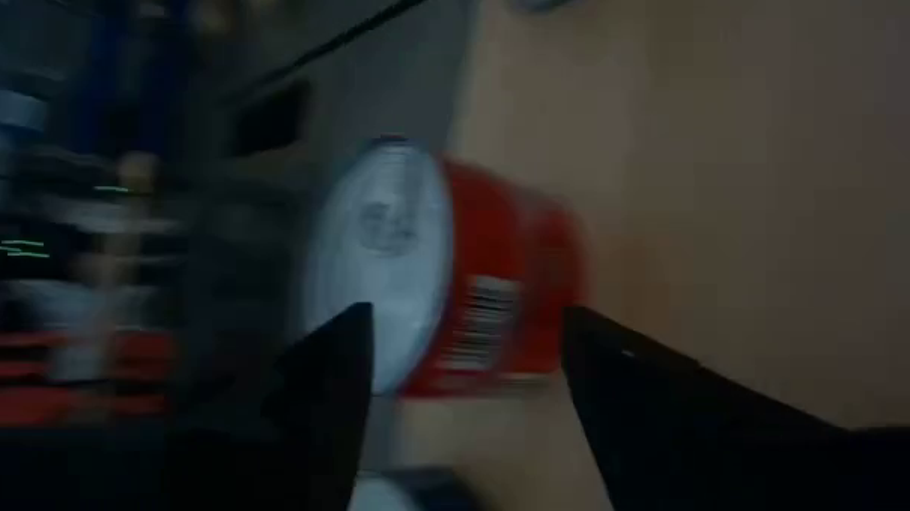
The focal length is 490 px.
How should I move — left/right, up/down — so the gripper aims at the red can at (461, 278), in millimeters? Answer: The planar move that aligns the end effector with the red can at (461, 278) is 3 millimeters to the left and 5 millimeters up.
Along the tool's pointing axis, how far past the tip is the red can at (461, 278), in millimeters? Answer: In the pointing direction, the distance still to close between the jaws and the red can at (461, 278) is 17 millimeters.
